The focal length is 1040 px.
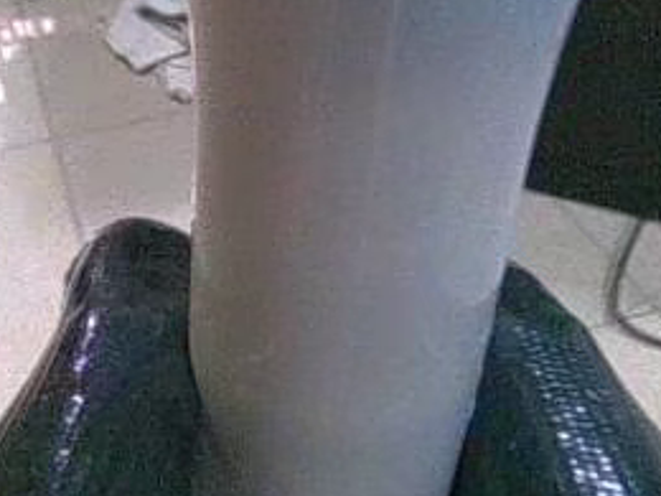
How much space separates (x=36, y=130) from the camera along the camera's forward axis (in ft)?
4.093

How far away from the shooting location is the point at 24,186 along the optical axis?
3.818ft

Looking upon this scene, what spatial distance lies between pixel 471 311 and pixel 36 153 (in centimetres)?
120.5

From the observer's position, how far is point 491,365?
3.05 inches

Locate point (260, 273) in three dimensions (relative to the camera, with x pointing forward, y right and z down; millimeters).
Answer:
(62, -4, 2)

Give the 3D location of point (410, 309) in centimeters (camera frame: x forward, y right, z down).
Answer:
(6.3, 0.5, 0.4)

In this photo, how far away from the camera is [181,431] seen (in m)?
0.065

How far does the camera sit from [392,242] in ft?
0.196

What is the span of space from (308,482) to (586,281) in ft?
3.291

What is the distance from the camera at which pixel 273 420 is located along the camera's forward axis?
0.223 feet

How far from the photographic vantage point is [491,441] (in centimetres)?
7.3

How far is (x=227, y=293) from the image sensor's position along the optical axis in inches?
2.51
